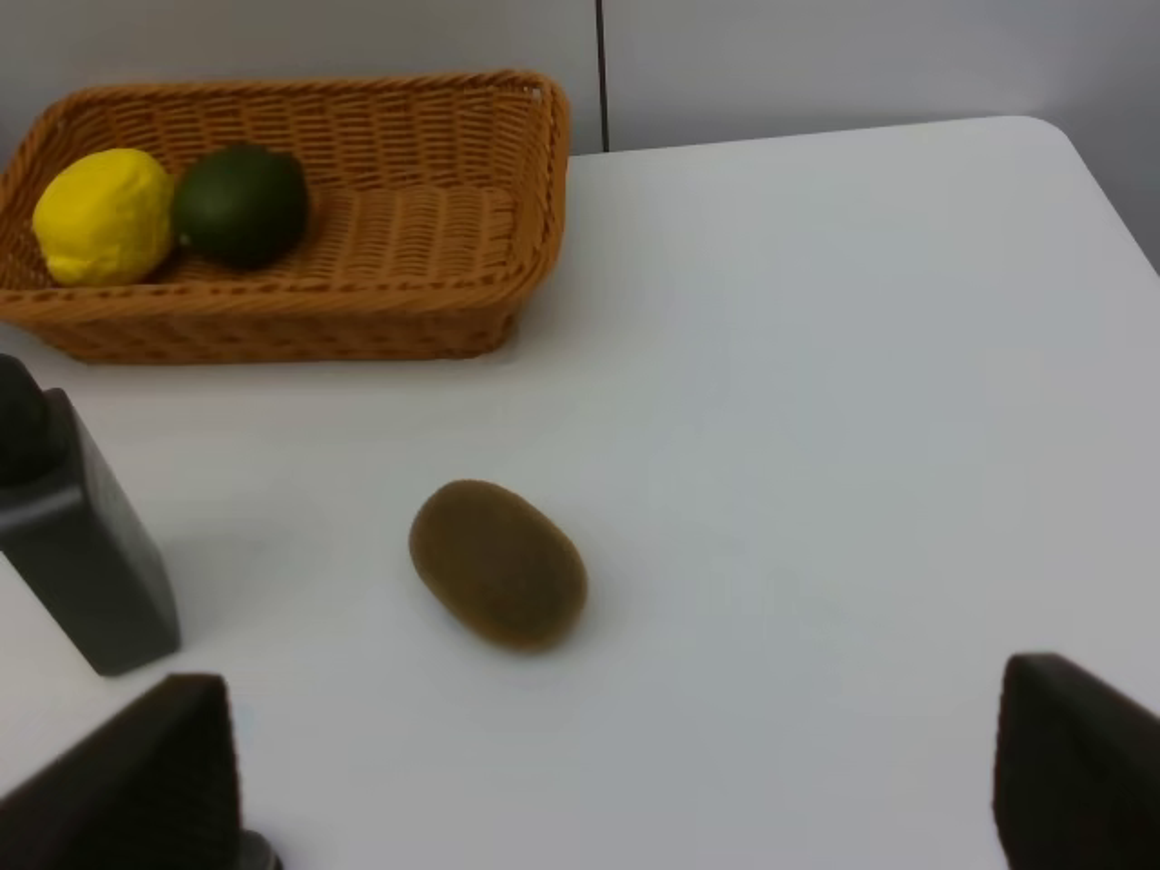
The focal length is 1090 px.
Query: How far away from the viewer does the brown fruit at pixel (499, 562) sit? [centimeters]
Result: 42.6 cm
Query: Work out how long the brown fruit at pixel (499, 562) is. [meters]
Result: 0.082 m
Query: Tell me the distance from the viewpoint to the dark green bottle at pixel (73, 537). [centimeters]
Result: 38.2 cm
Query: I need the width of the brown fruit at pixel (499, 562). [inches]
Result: 2.1 in
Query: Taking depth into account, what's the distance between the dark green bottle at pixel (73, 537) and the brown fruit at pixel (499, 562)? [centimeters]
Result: 15.1 cm
